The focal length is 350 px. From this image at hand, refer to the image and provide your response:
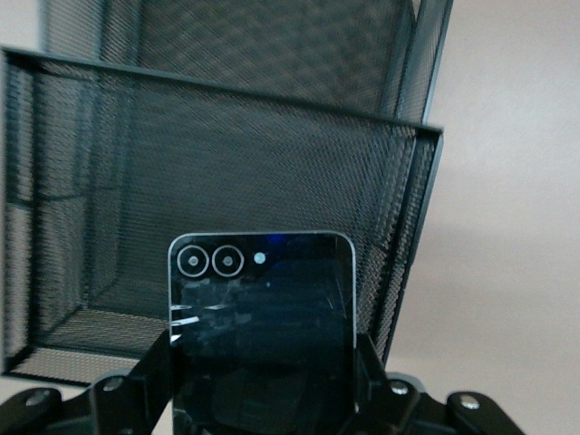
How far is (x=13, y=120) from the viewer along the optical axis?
0.202 metres

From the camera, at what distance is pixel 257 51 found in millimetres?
327

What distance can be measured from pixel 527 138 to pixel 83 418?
41.5 centimetres

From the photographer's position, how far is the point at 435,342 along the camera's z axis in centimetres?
39.3

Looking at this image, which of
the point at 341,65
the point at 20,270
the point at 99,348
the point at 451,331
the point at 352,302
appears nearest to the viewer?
the point at 352,302

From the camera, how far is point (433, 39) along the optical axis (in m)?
0.227

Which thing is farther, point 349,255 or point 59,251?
point 59,251

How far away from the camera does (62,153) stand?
0.243 metres

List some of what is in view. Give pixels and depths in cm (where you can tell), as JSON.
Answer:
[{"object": "black mesh basket", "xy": [227, 163]}, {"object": "small black phone", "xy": [261, 309], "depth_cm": 15.2}]

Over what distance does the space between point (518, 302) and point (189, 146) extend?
0.390 metres

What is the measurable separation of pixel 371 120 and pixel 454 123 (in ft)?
0.608

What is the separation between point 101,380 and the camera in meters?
0.113

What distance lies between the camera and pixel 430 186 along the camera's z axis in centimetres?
21.3

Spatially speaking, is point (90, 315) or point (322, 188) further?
point (322, 188)

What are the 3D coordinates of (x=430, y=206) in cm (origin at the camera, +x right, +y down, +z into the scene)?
(14.3, -1.3, 36.3)

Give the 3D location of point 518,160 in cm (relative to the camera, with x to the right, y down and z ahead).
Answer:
(23.2, -6.0, 35.7)

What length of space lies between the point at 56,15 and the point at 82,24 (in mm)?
26

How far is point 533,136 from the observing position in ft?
1.156
